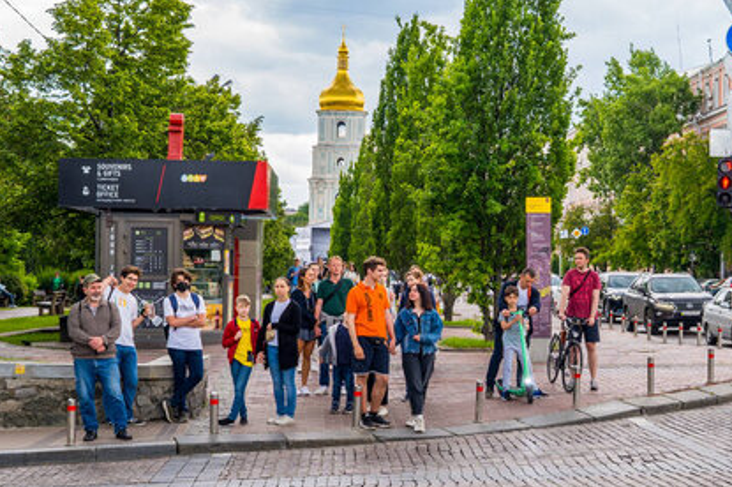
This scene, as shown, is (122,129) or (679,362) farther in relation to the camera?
(122,129)

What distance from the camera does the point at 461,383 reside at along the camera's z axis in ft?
54.0

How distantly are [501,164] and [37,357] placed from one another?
1016 cm

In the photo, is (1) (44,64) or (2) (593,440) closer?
(2) (593,440)

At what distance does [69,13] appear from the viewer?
93.6ft

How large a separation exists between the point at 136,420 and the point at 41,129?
672 inches

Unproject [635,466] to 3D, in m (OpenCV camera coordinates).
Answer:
(2.43, 2.01, 9.69)

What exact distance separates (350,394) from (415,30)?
30.5 m

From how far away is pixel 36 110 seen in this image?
2790 cm

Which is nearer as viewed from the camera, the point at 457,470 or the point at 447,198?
the point at 457,470

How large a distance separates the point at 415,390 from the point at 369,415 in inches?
25.1

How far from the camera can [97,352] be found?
11.4 meters

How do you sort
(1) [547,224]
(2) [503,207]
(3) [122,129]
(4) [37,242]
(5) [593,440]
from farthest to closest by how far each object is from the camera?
(4) [37,242]
(3) [122,129]
(2) [503,207]
(1) [547,224]
(5) [593,440]

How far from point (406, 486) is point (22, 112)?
2167cm

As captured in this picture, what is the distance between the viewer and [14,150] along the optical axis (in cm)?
2828

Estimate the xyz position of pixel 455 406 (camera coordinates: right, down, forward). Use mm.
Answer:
(1138, 2063, 13742)

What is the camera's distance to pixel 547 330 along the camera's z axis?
1918cm

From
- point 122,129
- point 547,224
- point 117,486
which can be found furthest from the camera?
point 122,129

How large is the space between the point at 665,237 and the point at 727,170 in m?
48.2

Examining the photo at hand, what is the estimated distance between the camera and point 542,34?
78.8ft

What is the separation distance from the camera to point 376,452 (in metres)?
10.8

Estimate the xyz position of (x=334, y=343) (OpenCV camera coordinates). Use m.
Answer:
(-0.40, 1.27, 13.91)

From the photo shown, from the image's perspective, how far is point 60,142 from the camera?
2836 cm
